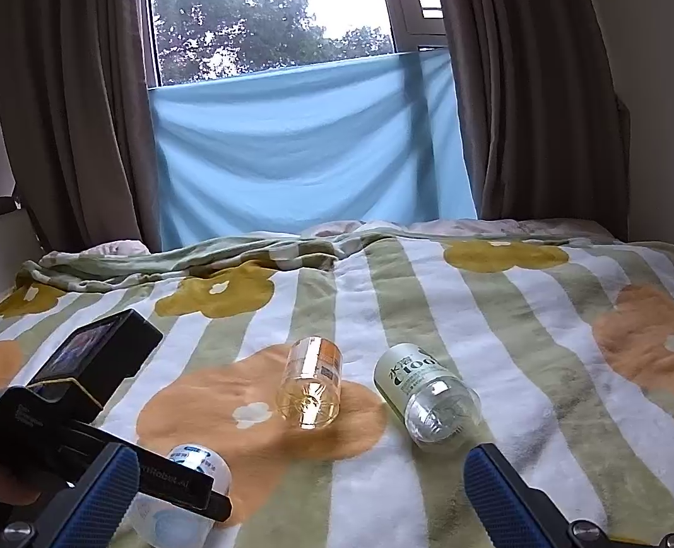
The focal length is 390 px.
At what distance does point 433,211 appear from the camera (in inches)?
50.40

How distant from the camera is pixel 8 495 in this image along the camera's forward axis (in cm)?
10.7

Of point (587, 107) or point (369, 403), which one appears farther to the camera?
point (587, 107)

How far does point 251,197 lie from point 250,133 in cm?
21.4

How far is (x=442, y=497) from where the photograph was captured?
23.7cm

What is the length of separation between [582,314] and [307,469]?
16.53 inches

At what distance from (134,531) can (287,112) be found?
1213 millimetres

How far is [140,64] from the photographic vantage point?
96.2cm

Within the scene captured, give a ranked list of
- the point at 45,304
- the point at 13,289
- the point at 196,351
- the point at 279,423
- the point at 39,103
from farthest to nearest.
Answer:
1. the point at 39,103
2. the point at 13,289
3. the point at 45,304
4. the point at 196,351
5. the point at 279,423

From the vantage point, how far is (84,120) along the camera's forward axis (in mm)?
913

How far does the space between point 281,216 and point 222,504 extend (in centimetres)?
110.5

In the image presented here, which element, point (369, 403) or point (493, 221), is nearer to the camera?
point (369, 403)

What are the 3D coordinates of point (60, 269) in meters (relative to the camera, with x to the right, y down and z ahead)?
(-0.686, -0.037, 0.796)

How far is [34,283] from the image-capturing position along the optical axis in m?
0.755

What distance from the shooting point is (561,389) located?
32.9 cm

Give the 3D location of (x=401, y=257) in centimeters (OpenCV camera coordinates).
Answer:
(11.6, -3.1, 69.9)

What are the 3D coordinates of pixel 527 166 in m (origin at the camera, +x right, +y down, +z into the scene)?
(0.589, -0.348, 1.069)

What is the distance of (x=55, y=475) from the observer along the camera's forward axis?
132 millimetres

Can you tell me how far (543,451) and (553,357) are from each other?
15.0cm

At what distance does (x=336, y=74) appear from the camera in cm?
117.0

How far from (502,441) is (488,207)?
97.3 cm

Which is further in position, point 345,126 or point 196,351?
point 345,126

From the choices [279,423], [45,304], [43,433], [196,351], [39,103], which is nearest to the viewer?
[43,433]
